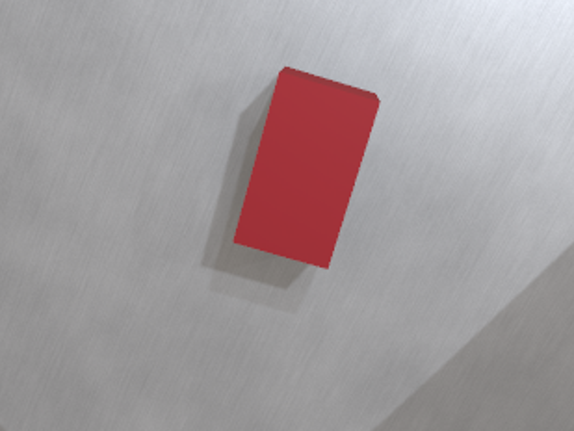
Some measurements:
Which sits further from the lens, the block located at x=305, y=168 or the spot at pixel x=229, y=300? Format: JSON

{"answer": "spot at pixel x=229, y=300"}

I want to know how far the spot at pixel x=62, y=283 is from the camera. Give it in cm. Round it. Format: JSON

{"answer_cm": 24}

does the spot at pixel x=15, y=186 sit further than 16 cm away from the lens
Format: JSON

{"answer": true}

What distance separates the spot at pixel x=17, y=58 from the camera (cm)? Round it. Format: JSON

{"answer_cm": 22}

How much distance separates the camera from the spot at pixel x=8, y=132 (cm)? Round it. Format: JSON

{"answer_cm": 22}

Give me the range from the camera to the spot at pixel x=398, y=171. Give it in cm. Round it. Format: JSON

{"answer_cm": 22}

